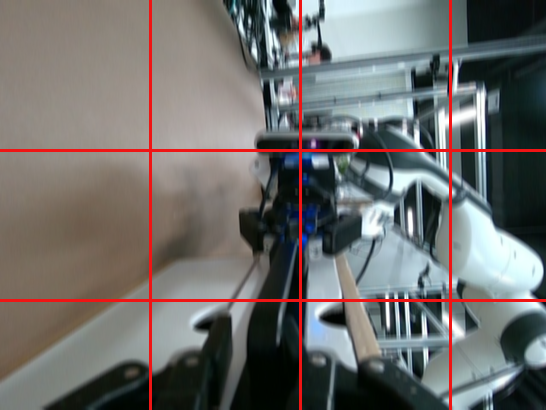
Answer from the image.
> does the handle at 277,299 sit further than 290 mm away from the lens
nope
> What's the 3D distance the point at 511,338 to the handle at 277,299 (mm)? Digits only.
600
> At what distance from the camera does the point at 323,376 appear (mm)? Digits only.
106
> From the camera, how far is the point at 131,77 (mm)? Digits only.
350
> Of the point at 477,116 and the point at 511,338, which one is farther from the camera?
point at 477,116
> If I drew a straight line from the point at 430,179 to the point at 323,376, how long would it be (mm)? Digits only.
490
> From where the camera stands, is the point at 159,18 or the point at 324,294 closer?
point at 324,294
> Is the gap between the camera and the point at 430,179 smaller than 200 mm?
nope
